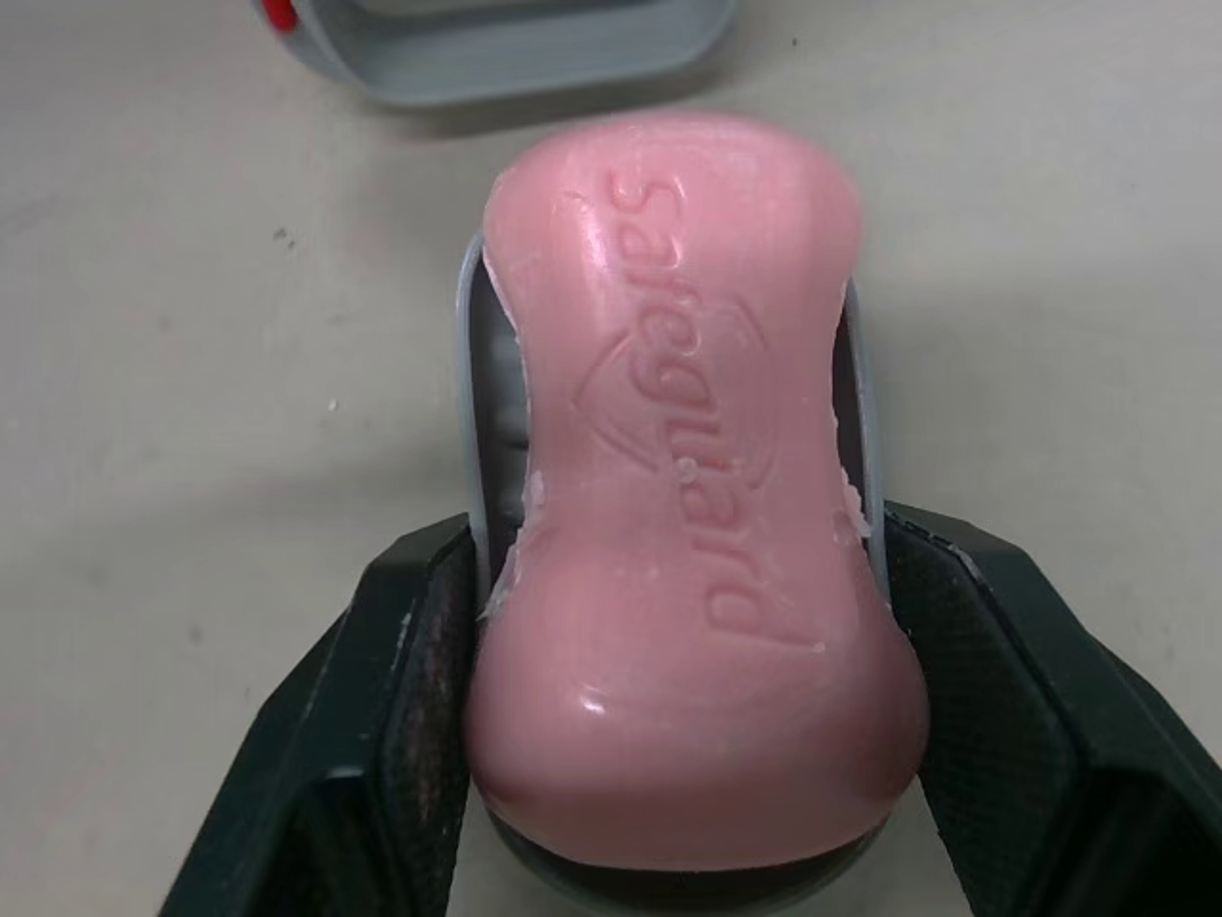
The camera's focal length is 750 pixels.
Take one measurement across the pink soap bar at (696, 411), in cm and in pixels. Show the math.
Physical size ≈ 8.6 cm
Endpoints: (696, 115), (696, 870)
Size in pixels = 870 - 115 = 755 px
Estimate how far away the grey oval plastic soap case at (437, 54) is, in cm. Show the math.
Physical size ≈ 6.7 cm
Endpoints: (294, 54), (703, 54)
Size in pixels = 703 - 294 = 409 px
Depth = focal length · physical size / size in pixels = 750 · 6.7 / 409 = 12.3 cm
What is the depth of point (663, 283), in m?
0.084
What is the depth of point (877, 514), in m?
0.094
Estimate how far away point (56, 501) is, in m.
0.107
